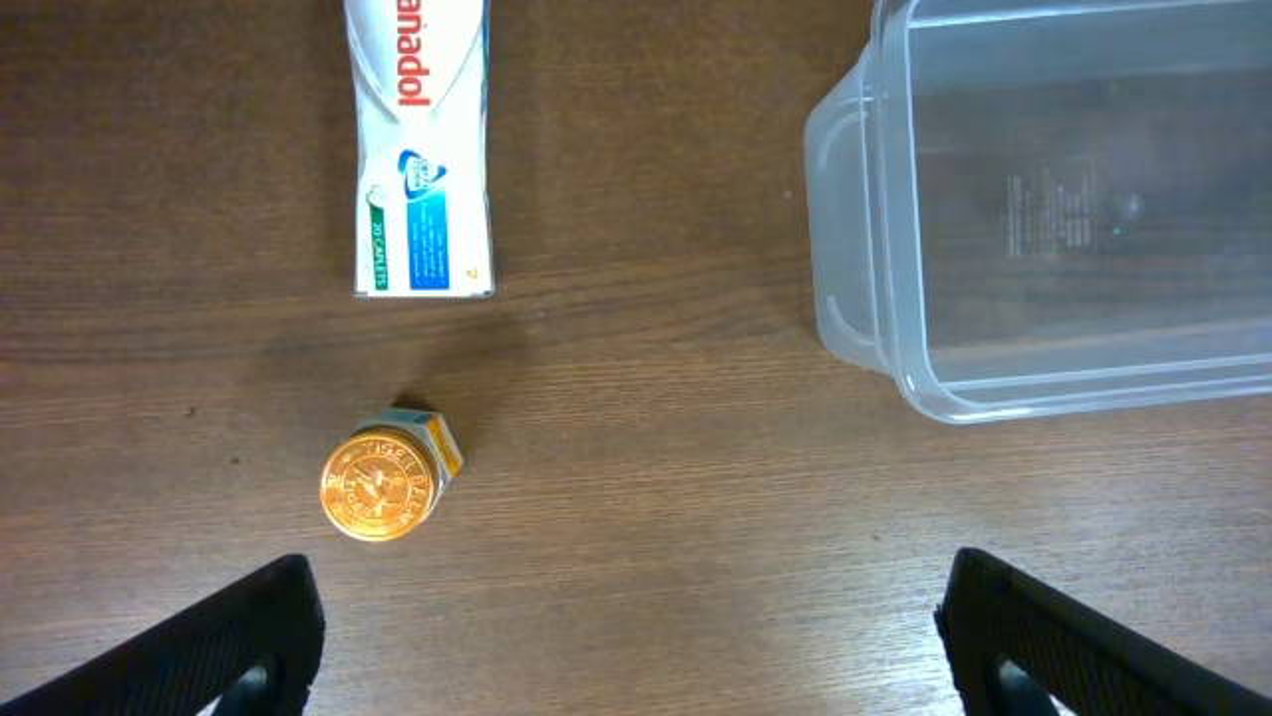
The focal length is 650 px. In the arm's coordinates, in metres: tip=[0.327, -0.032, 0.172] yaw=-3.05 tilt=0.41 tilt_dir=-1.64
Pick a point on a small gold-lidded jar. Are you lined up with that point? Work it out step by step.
Small gold-lidded jar: pixel (390, 468)
Where the gripper would land: (606, 416)
Offset right in the image ≈ -0.075 m
Offset up in the image ≈ -0.010 m
Image right, in the arm's axes = (cos(yaw), sin(yaw)) = (cos(-3.05), sin(-3.05)) = (-0.996, -0.091)
Image up, in the arm's axes = (-sin(yaw), cos(yaw)) = (0.091, -0.996)
Move = offset right · image right + offset up · image up = -0.075 · (-0.996, -0.091) + (-0.010) · (0.091, -0.996) = (0.074, 0.017) m
Target = tip + move = (0.327, -0.032) + (0.074, 0.017) = (0.401, -0.015) m
Distance to move = √(0.074² + 0.017²) = 0.076 m
Lined up (within 0.02 m)? 0.076 ≥ 0.02, so no
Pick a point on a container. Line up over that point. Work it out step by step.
Container: pixel (1040, 132)
Where the gripper would land: (606, 416)
Offset right in the image ≈ 0.192 m
Offset up in the image ≈ 0.127 m
Image right, in the arm's axes = (cos(yaw), sin(yaw)) = (cos(-3.05), sin(-3.05)) = (-0.996, -0.091)
Image up, in the arm's axes = (-sin(yaw), cos(yaw)) = (0.091, -0.996)
Move = offset right · image right + offset up · image up = 0.192 · (-0.996, -0.091) + 0.127 · (0.091, -0.996) = (-0.180, -0.144) m
Target = tip + move = (0.327, -0.032) + (-0.180, -0.144) = (0.147, -0.176) m
Distance to move = √((-0.180)² + (-0.144)²) = 0.231 m
Lined up already (within 0.02 m)? 0.231 ≥ 0.02, so no
